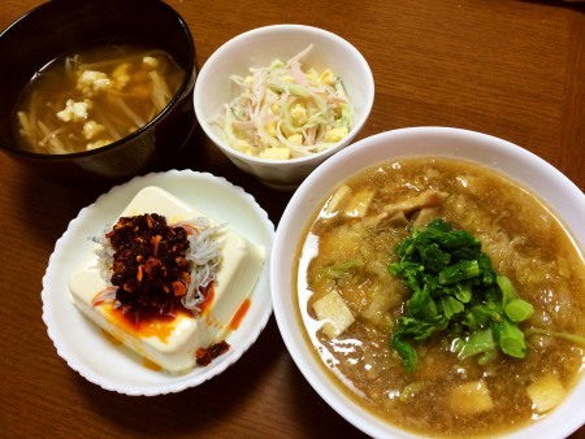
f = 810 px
The distance of the chilled tofu block near x=183, y=325 from the rim of bowl near x=265, y=33 is about 19 cm.
The rim of bowl near x=265, y=33 appears at a camera distance of 49 cm.
Going straight from the white ceramic bowl near x=263, y=56 to the miso soup near x=95, y=98 covers 11 cm.
Measured from the camera, the miso soup near x=95, y=98 is 51 cm away.
When the chilled tofu block near x=183, y=325 and the white ceramic bowl near x=263, y=56 are compared by distance to the camera, the closer is the chilled tofu block.
Straight-line distance, the spot at pixel x=232, y=374 to the spot at pixel x=477, y=94: 23 cm.
The picture puts the spot at pixel x=510, y=200 at a depth of 43 cm.
In camera coordinates, the spot at pixel x=414, y=321 has a depth of 39 cm.
